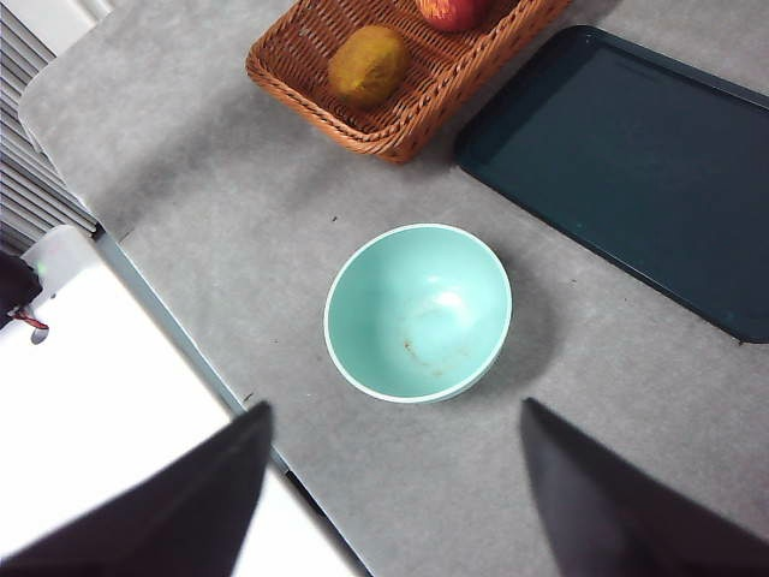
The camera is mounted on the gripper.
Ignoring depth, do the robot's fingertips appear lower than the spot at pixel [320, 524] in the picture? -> No.
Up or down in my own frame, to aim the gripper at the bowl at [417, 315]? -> Down.
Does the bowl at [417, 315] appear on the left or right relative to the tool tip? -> Right.
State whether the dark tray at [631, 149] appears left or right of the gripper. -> Right.
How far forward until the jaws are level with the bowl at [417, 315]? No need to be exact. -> 10 in.
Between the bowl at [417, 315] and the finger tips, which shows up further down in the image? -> The finger tips.
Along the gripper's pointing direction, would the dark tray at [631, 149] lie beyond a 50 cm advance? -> No.
